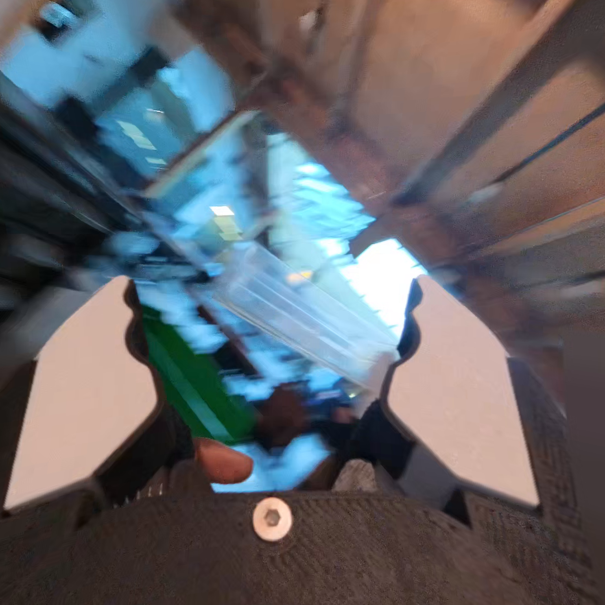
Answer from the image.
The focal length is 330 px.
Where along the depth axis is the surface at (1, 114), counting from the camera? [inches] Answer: ~5 inches
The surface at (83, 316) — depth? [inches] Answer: ~4 inches
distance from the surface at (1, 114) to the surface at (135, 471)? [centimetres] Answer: ~17 centimetres
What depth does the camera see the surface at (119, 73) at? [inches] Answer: ~183 inches
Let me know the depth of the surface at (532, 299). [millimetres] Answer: ~4200 millimetres
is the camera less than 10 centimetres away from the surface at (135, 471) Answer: Yep
